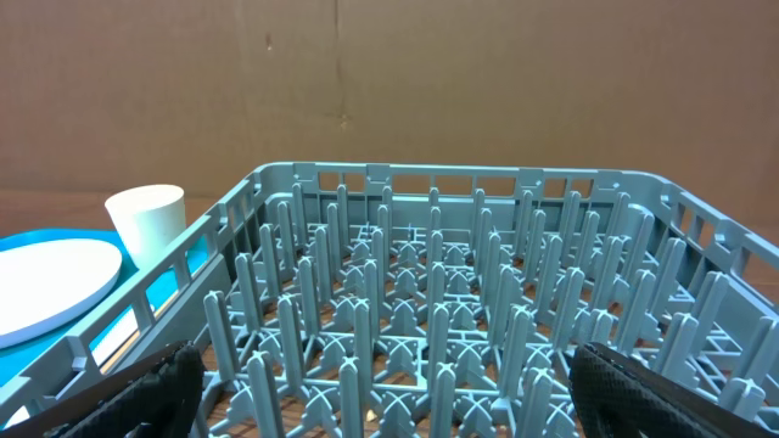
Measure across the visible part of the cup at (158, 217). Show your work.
True size ≈ 7.5 cm
Edge pixels: (119, 236), (184, 206)
Apparent size = sqrt((184 - 119)^2 + (236 - 206)^2) = 72 px
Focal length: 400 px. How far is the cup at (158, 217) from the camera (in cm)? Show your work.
Distance from the camera = focal length * true size / apparent size = 400 * 7.5 / 72 = 41.7 cm
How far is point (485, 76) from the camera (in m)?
0.541
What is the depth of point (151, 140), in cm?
63.8
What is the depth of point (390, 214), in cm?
50.4
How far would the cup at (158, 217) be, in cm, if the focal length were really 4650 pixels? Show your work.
Distance from the camera = focal length * true size / apparent size = 4650 * 7.5 / 72 = 484.4 cm
